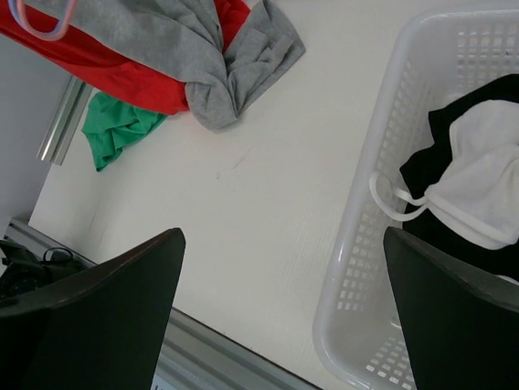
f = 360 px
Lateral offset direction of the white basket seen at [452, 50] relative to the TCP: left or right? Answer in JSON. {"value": "right"}
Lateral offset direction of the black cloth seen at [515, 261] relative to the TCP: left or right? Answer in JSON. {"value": "right"}
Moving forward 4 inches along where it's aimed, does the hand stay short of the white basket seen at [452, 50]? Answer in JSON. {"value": true}
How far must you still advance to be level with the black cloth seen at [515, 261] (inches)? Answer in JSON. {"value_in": 2.3}
